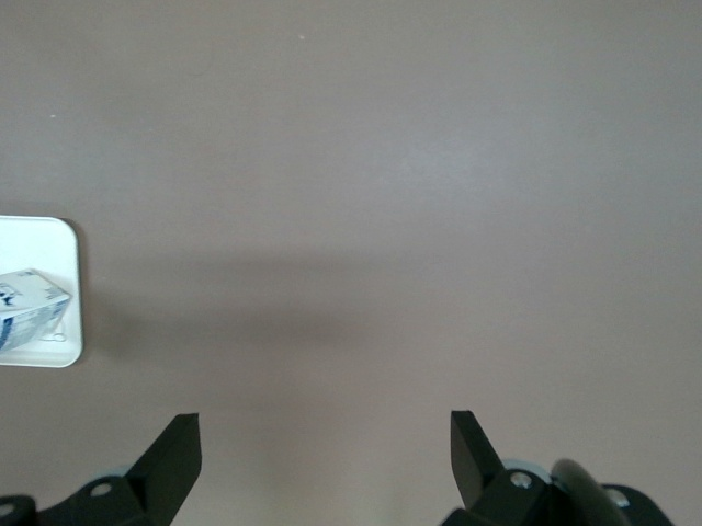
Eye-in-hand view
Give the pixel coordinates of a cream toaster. Not visible.
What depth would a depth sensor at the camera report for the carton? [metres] 0.541 metres.
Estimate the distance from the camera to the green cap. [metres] Not visible.
